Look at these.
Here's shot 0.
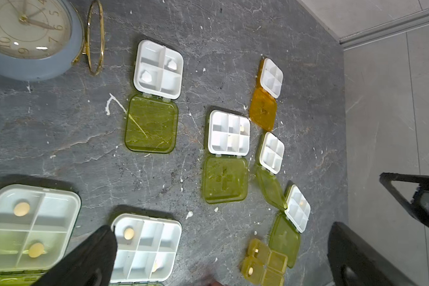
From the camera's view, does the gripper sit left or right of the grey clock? right
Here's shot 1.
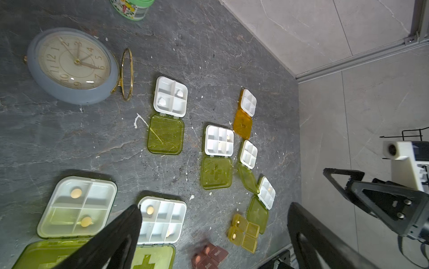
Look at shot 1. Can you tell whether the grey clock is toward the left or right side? left
